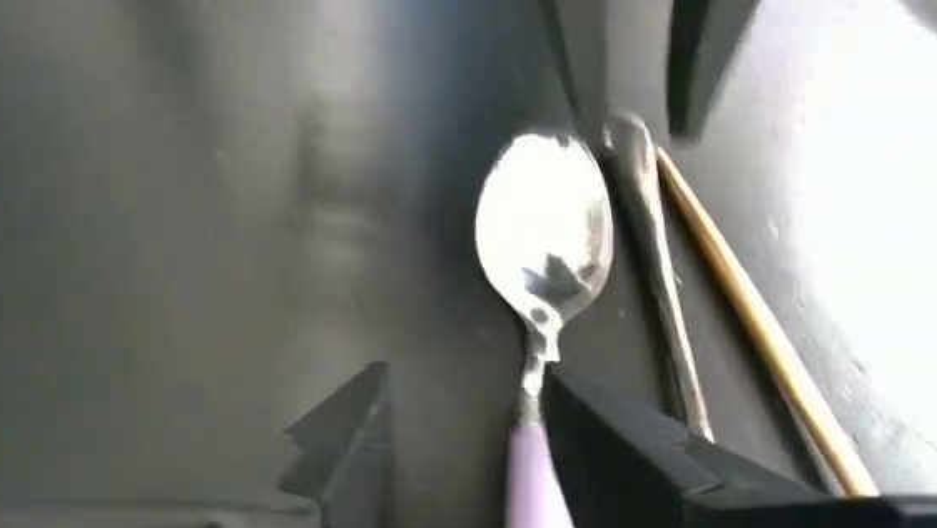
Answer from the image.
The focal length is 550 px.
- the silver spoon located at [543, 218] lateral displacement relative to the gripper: Right: 0.020 m
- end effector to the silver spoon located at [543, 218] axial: 0.052 m
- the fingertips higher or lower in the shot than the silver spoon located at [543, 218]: Lower
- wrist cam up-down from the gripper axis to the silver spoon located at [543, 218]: Up: 0.024 m
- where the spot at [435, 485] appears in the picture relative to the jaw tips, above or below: Below
